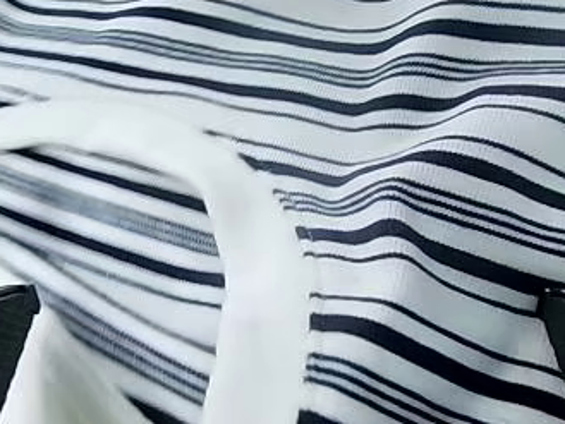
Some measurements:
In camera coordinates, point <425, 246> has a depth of 0.091 m.
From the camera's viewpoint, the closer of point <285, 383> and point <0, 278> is point <285, 383>.
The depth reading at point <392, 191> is 0.098 m.
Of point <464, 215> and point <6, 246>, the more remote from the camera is point <6, 246>.
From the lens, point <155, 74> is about 0.135 m away.
